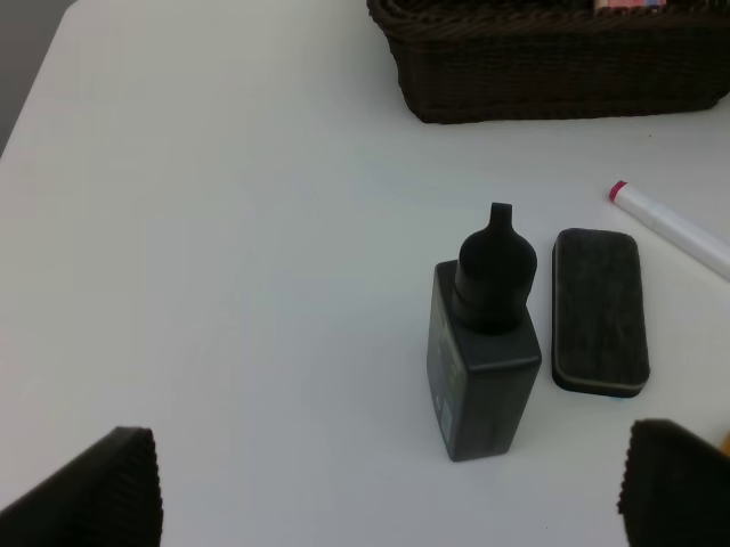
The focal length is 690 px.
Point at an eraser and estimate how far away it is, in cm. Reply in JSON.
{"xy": [599, 310], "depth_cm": 40.8}
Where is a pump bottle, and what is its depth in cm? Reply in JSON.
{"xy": [485, 353], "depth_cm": 29.7}
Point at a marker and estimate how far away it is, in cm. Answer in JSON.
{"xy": [673, 226], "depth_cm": 45.5}
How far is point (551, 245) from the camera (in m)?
0.465
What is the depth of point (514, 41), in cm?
46.5
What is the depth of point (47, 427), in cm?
39.6
